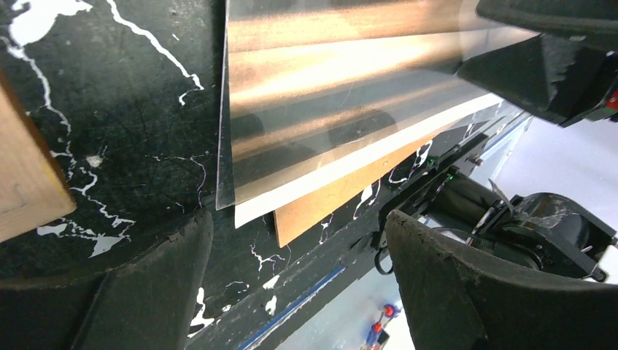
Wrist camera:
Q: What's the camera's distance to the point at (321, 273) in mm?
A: About 288 millimeters.
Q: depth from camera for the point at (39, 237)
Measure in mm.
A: About 102 millimeters.
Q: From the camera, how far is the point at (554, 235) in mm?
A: About 265 millimeters.
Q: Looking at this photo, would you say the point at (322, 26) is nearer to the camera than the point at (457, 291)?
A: No.
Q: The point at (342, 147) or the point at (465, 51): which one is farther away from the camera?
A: The point at (465, 51).
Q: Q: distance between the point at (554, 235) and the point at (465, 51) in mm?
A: About 172 millimeters.
